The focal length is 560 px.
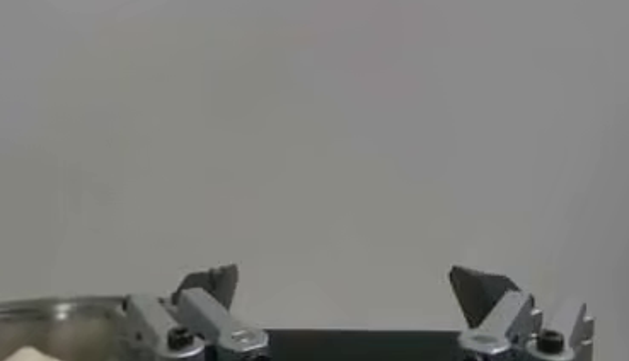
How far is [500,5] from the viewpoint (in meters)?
0.620

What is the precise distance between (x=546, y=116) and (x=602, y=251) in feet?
0.528

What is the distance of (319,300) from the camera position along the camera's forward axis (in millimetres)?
654

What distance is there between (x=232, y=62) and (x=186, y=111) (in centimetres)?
8.2

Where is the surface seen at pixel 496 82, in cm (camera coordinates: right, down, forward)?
(20.7, -11.2, 62.6)

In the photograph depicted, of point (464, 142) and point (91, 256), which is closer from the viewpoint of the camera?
point (464, 142)

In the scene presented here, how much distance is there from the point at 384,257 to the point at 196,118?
0.276m

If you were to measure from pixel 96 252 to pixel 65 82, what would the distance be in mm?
218

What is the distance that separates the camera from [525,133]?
2.051ft

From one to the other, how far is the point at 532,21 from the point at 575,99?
10.1 cm

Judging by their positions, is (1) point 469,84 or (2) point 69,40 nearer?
(1) point 469,84

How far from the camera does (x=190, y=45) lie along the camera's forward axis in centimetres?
67.2

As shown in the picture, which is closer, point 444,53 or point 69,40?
point 444,53

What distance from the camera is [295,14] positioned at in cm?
64.4

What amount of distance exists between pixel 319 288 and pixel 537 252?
249 millimetres

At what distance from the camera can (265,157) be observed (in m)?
0.654

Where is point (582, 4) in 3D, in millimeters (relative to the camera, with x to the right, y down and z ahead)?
(302, -199, 613)

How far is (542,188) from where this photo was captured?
2.049 ft

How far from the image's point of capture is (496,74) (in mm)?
626

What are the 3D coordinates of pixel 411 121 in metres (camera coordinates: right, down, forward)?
(0.111, -0.068, 0.635)

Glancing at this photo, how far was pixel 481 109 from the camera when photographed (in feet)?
2.058
